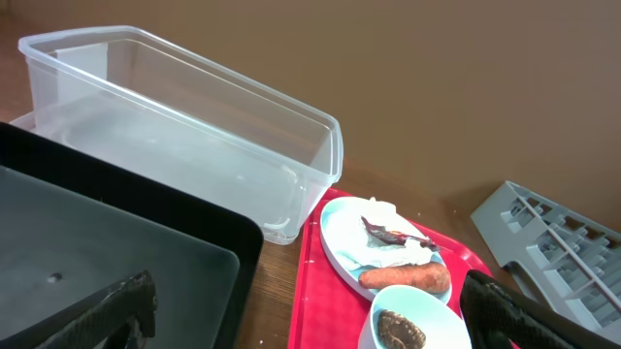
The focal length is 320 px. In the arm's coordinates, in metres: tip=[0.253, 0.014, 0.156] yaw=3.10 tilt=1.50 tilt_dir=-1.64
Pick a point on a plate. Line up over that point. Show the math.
Plate: at (330, 234)
Where the gripper would land: below the picture
Offset right in the picture ~ 0.088 m
Offset up in the picture ~ 0.215 m
Picture right, in the arm's axes = (cos(yaw), sin(yaw)) = (cos(3.10), sin(3.10)) = (-0.999, 0.042)
Picture up, in the arm's axes = (-sin(yaw), cos(yaw)) = (-0.042, -0.999)
Move = offset right * picture right + offset up * picture up = 0.088 * (-0.999, 0.042) + 0.215 * (-0.042, -0.999) = (-0.097, -0.211) m
Target = tip + move = (0.253, 0.014) + (-0.097, -0.211) = (0.156, -0.197) m
Distance to move = sqrt((-0.097)**2 + (-0.211)**2) = 0.232 m
Lined up before the move (within 0.02 m)? 0.232 >= 0.02, so no
